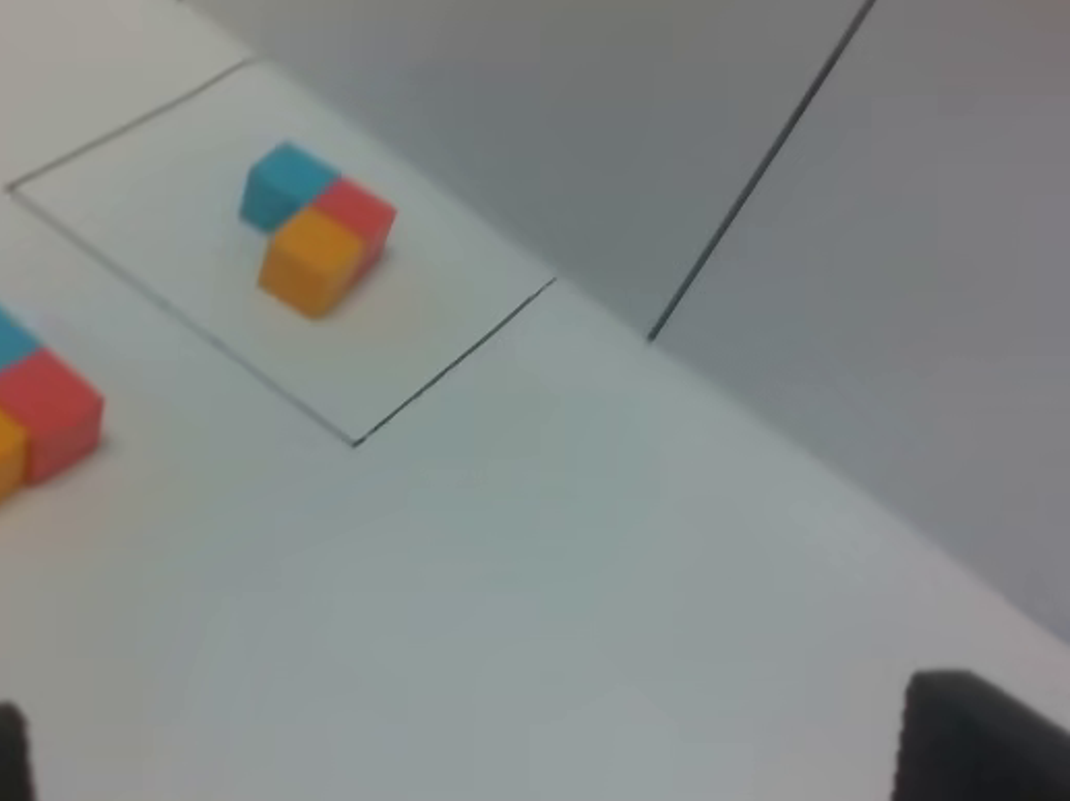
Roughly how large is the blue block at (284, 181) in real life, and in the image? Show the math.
Actual size ≈ 5.5 cm
Edge pixels: (243, 218), (313, 157)
Size in the image = √((313 − 243)² + (218 − 157)²) = 93 px
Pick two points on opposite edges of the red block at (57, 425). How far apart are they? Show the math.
Actual size ≈ 5.2 cm
Edge pixels: (22, 361), (76, 461)
Size in the image = √((76 − 22)² + (461 − 361)²) = 114 px
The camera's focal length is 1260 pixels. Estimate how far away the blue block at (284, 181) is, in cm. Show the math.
Depth = focal length × actual size ÷ size in the image = 1260 × 5.5 ÷ 93 = 74.5 cm
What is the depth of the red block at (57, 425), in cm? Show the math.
Depth = focal length × actual size ÷ size in the image = 1260 × 5.2 ÷ 114 = 57.5 cm
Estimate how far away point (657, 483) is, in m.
0.713
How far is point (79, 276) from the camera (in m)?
0.678
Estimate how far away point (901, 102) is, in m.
0.643
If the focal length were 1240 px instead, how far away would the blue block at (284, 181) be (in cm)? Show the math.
Depth = focal length × actual size ÷ size in the image = 1240 × 5.5 ÷ 93 = 73.3 cm
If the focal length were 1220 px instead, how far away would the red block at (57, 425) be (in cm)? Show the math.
Depth = focal length × actual size ÷ size in the image = 1220 × 5.2 ÷ 114 = 55.6 cm
